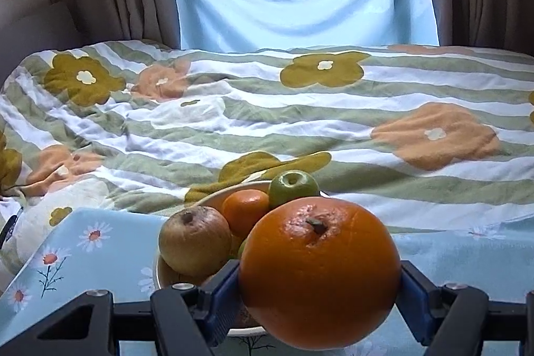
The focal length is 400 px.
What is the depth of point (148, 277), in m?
0.399
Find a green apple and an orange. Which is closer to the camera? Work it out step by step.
Green apple: at (291, 184), depth ≈ 39.8 cm
Orange: at (318, 263), depth ≈ 11.4 cm
Comparison: 11.4 < 39.8
Closer to the camera: orange
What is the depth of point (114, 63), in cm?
138.8
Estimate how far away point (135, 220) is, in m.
0.480
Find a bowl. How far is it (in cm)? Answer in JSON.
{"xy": [162, 274], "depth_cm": 36.0}
